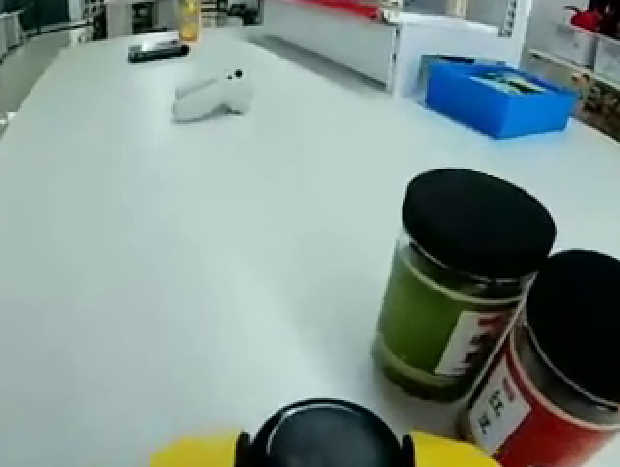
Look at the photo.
Estimate depth: point column 587, row 38. No need to be exact.
Roughly 72 inches
how far away is point column 60, row 426 from the camera in this shot
No need to be exact.
Roughly 8 inches
Please compare point column 166, row 10 and point column 221, row 460 and say which is nearer to the camera.
Point column 221, row 460
